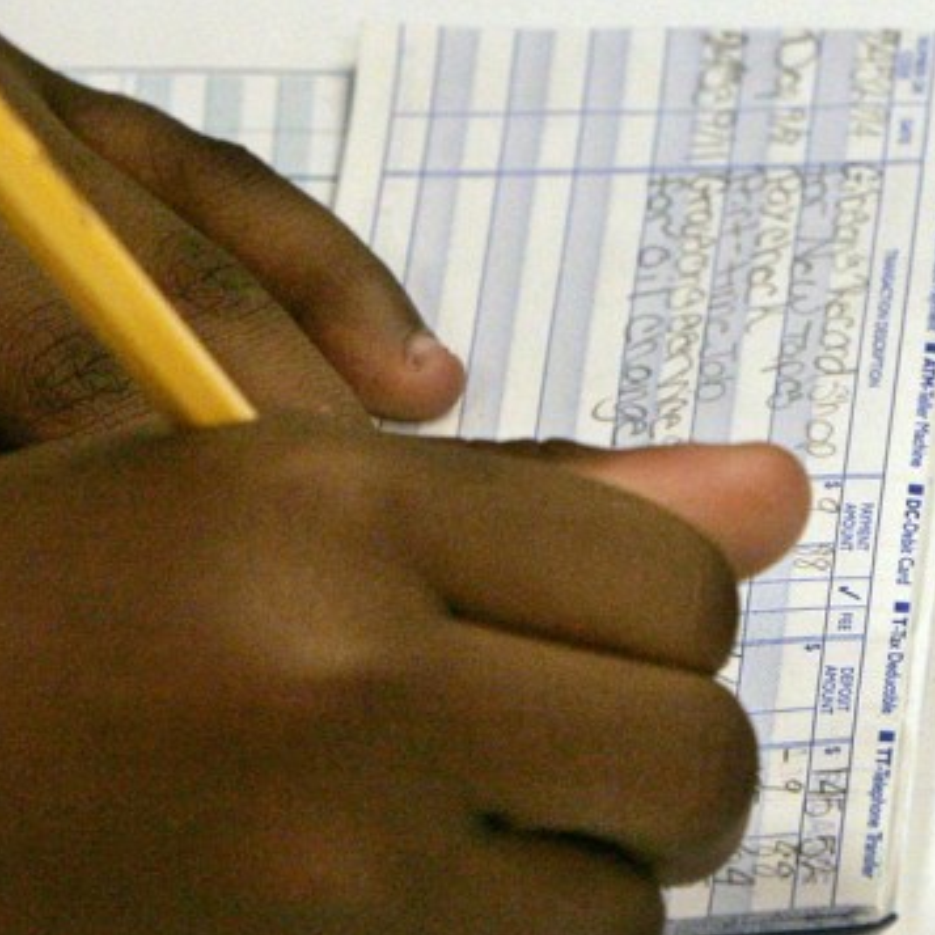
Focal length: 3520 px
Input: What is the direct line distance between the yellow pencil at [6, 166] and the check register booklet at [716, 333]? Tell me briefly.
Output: About 0.194 meters.
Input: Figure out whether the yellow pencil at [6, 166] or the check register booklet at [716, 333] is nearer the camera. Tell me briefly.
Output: The yellow pencil is the nearer one.
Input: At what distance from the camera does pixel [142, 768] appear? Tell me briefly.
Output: Maybe 0.471 meters.
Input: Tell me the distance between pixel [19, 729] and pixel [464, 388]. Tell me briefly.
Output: It comes to 0.139 meters.
